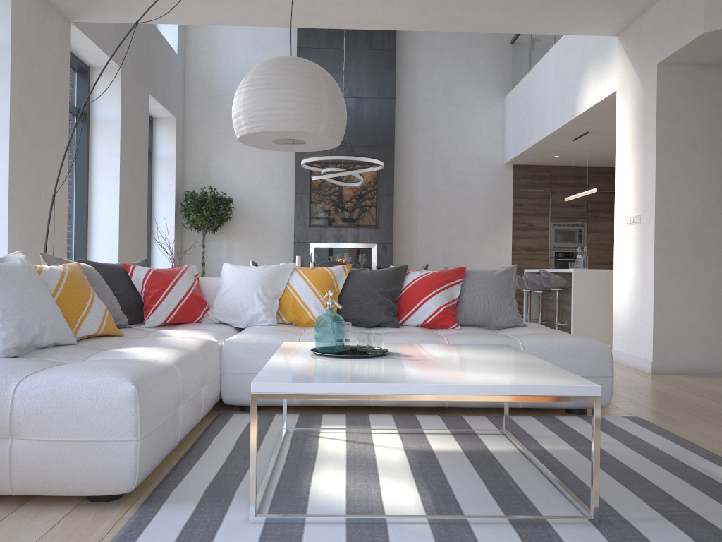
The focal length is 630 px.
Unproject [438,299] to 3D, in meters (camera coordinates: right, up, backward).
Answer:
(0.50, -0.18, -4.03)

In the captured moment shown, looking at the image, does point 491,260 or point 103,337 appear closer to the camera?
point 103,337

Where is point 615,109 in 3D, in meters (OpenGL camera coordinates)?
(2.62, 1.67, -6.44)

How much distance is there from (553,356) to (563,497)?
1333 mm

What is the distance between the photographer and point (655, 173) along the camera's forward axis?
505 cm

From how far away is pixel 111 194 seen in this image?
694cm

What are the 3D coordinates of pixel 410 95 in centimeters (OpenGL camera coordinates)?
(78, 274, -980)

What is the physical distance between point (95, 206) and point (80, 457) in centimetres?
549

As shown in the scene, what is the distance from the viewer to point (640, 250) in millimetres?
5275

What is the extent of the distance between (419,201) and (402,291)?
5.84m

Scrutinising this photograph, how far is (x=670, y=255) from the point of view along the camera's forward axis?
5.05 meters

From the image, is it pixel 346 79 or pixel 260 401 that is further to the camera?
pixel 346 79

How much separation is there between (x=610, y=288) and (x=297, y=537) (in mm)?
5803

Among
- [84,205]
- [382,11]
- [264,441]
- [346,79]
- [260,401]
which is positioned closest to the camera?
[264,441]

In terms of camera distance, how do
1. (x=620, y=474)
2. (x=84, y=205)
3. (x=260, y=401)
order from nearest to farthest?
1. (x=620, y=474)
2. (x=260, y=401)
3. (x=84, y=205)

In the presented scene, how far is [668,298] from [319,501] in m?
3.98

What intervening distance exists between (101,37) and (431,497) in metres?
5.99

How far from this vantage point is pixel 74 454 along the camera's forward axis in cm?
201

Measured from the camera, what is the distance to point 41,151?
514 centimetres

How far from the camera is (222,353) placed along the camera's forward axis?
3.38m

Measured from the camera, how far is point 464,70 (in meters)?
9.82

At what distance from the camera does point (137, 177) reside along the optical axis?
24.8 ft

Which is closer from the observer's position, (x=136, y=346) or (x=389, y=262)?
(x=136, y=346)
